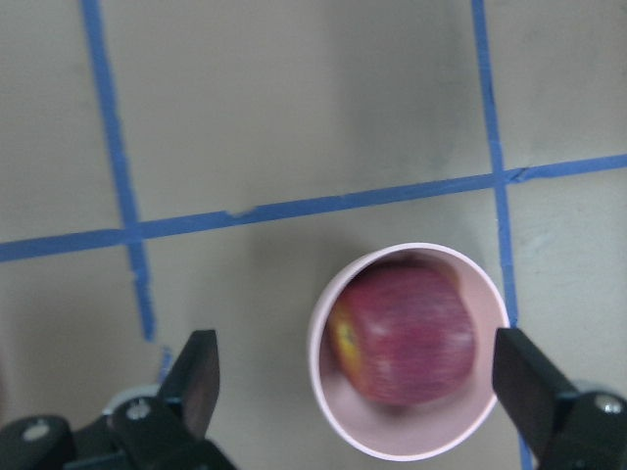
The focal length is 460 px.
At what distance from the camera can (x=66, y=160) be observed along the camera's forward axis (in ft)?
0.805

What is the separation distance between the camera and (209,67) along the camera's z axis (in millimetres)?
263

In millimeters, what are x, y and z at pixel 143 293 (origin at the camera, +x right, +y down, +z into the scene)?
(-101, 34, 260)

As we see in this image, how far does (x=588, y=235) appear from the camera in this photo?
0.344 meters

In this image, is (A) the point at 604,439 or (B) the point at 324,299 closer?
(A) the point at 604,439

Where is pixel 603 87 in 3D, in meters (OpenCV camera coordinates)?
(0.210, -0.109, 0.340)

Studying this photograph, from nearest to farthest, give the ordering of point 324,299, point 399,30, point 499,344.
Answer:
1. point 499,344
2. point 324,299
3. point 399,30

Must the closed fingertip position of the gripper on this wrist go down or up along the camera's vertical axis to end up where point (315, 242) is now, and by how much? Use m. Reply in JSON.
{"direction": "up", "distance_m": 0.033}

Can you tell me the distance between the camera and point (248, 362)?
27.9 centimetres

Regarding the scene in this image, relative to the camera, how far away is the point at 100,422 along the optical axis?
100mm

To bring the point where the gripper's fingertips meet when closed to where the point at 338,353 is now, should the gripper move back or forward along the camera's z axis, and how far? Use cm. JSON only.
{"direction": "forward", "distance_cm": 10.0}

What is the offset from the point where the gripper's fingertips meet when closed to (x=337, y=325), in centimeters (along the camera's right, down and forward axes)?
(-0.2, 1.3, 9.6)

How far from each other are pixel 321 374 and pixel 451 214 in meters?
0.136

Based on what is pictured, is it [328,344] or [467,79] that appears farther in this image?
[467,79]

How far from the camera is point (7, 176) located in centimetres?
23.8

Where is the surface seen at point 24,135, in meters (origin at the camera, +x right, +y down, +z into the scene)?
(-0.155, -0.051, 0.239)

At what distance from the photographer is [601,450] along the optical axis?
0.268 feet

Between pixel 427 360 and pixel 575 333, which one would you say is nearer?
pixel 427 360

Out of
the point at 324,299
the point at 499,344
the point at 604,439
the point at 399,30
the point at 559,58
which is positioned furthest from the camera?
the point at 559,58

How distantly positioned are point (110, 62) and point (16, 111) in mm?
54

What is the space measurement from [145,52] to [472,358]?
24.6 cm

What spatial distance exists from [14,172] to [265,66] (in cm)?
14.8

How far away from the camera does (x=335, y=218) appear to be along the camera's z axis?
0.289 metres

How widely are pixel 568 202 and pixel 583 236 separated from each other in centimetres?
2.9

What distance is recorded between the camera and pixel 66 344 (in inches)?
9.86

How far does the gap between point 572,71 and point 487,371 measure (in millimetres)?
224

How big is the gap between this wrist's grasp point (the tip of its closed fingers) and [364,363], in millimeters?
84
